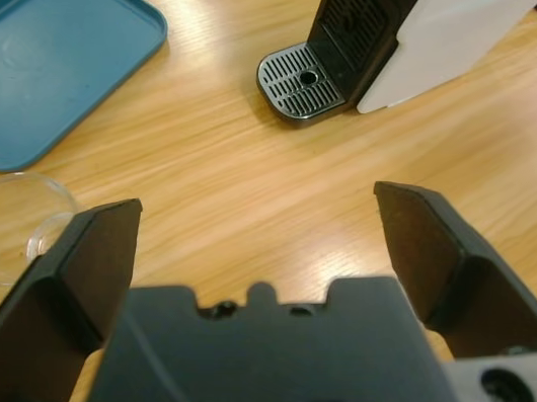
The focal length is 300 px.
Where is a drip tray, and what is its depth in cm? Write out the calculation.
Location: (297, 85)
Endpoints: (276, 51), (318, 120)
Apparent size = sqrt((318 - 276)**2 + (120 - 51)**2) = 81 px
True size ~ 8.7 cm
Depth = focal length * true size / apparent size = 300 * 8.7 / 81 = 32.2 cm
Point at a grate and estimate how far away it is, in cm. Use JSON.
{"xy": [353, 19], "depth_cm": 26.0}
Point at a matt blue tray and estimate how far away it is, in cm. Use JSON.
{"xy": [13, 78], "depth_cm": 29.4}
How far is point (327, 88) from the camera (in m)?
0.314
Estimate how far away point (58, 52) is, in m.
0.309
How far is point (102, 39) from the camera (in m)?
0.320
